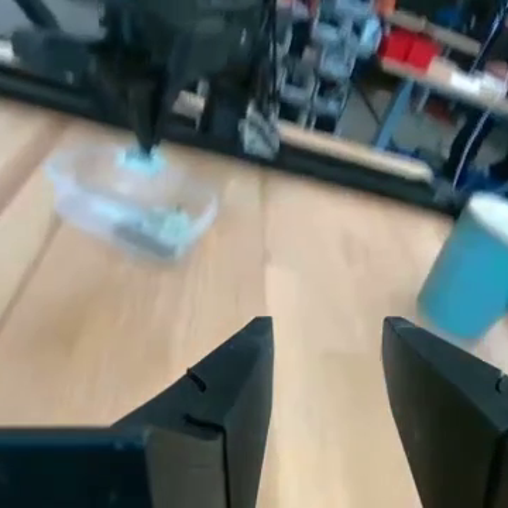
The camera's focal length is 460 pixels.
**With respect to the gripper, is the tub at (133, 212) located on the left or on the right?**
left

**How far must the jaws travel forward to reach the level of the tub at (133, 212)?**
0.278 m

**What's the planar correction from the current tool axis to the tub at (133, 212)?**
0.137 m to the left, 0.045 m down

